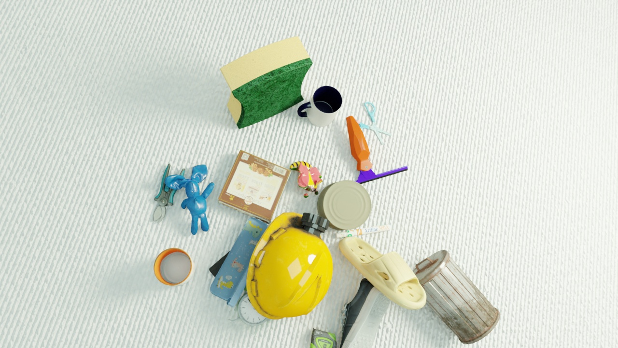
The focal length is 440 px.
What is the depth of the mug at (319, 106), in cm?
118.2
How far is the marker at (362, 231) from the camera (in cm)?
115.9
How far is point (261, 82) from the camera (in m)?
1.052
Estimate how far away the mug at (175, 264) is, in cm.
101.8
